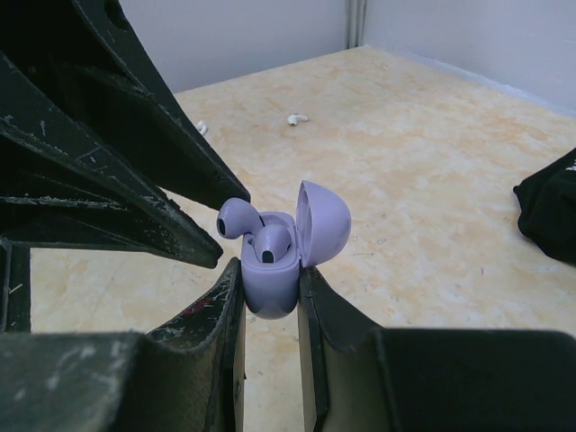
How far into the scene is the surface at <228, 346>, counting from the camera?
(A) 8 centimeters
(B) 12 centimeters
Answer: A
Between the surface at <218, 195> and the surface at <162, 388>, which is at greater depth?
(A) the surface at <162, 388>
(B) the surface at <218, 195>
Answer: B
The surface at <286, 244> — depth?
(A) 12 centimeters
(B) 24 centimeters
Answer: A
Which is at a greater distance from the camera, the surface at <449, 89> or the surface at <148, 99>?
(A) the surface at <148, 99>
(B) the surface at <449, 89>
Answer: B
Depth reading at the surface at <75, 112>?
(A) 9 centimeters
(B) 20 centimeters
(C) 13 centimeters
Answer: C
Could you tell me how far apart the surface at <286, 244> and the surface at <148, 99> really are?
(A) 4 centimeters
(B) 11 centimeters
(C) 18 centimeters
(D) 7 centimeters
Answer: D
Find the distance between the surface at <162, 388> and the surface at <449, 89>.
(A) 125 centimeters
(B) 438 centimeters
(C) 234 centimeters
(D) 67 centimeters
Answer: D
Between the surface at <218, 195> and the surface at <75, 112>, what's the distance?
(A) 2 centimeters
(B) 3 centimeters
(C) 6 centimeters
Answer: C
